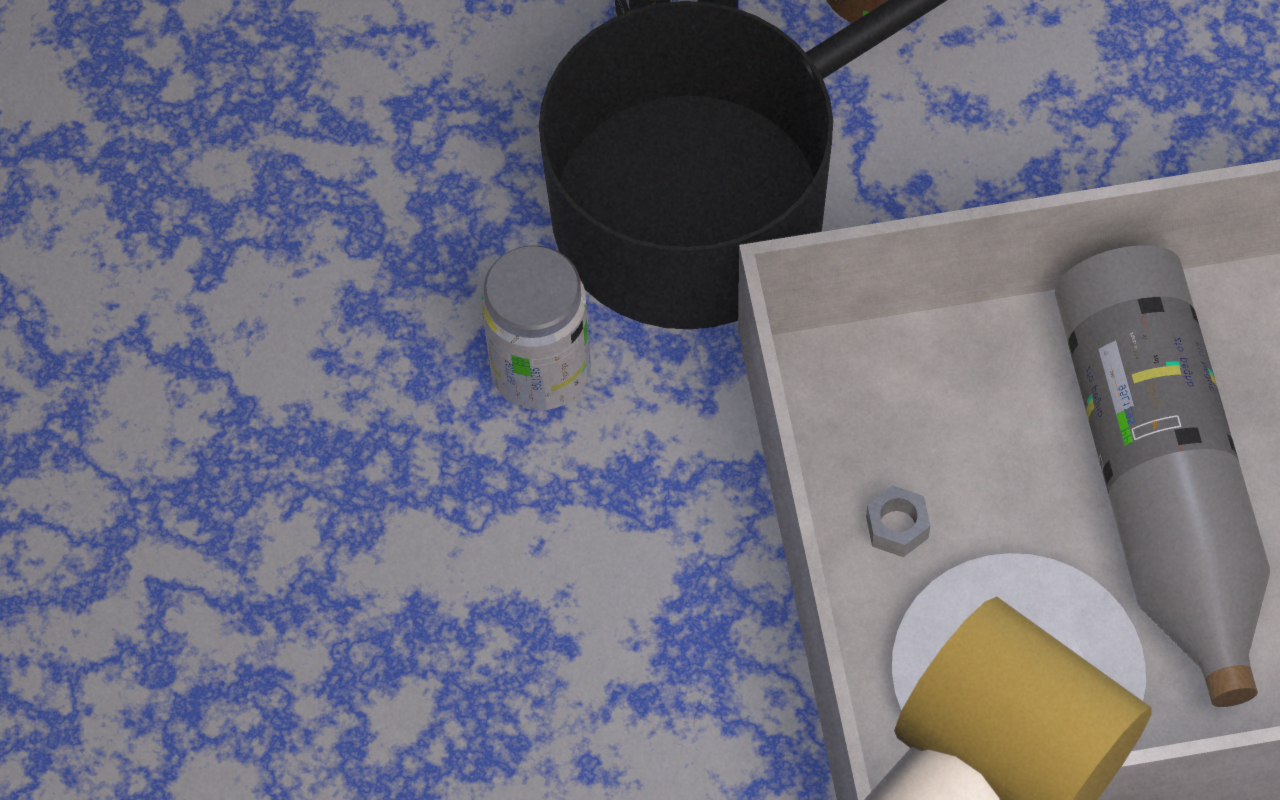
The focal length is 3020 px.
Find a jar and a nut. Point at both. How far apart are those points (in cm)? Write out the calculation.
Jar: at (536, 327), depth ≈ 198.0 cm
Nut: at (902, 504), depth ≈ 202.9 cm
Gap in the image plane ≈ 27.1 cm
Depth gap = 202.9 − 198.0 = 4.9 cm
Straight-line distance = √(gap in the image plane² + depth gap²) = √(27.1² + 4.9²) = 27.5 cm
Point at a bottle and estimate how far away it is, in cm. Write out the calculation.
Position in the image: (1168, 458)
Edge pixels: (1108, 251), (1237, 704)
Size in pixels = √((1237 − 1108)² + (704 − 251)²) = 471 px
True size ≈ 31.8 cm
Depth = focal length × true size ÷ size in pixels = 3020 × 31.8 ÷ 471 = 203.9 cm
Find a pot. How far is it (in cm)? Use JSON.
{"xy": [691, 150], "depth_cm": 217.3}
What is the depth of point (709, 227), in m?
2.143
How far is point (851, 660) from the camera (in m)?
1.991
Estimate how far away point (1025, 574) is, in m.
2.002
